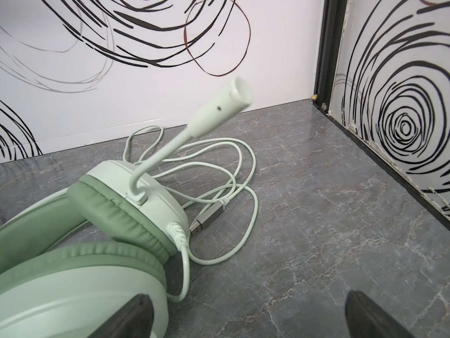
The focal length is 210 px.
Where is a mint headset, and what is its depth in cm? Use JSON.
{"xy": [38, 297], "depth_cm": 9.9}
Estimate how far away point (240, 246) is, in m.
0.21
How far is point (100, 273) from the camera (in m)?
0.11
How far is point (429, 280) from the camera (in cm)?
17.6
